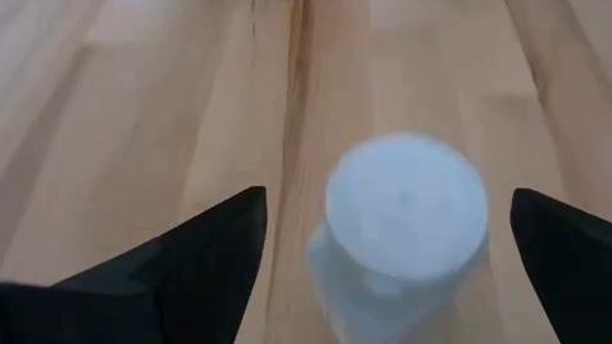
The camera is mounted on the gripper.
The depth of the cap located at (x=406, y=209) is 9.6cm.
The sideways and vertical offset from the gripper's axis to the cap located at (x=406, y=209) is 0.1cm to the right and 0.7cm up.
